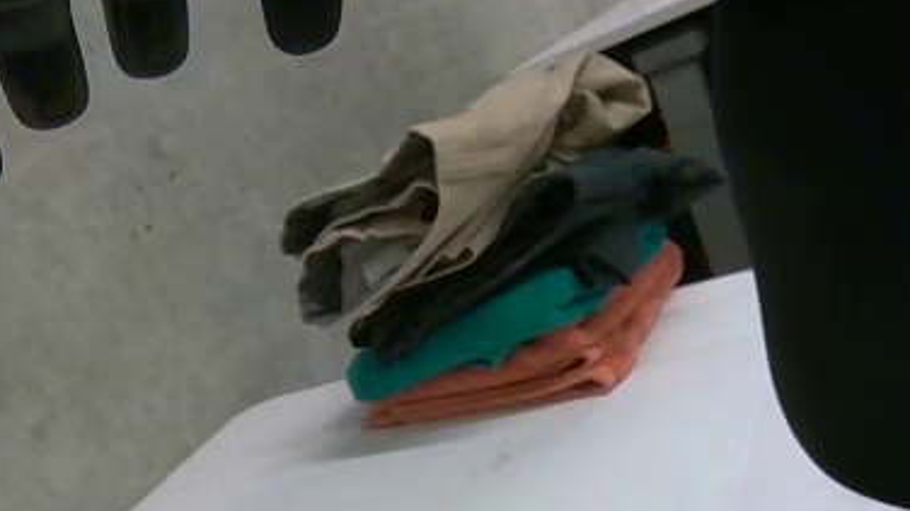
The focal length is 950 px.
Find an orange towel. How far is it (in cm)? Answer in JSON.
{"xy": [589, 357], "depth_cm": 60.8}
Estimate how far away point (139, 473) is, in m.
0.871
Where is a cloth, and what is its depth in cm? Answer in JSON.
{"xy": [444, 192], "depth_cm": 55.3}
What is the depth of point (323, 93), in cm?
124.4
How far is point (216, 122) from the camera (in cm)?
105.9
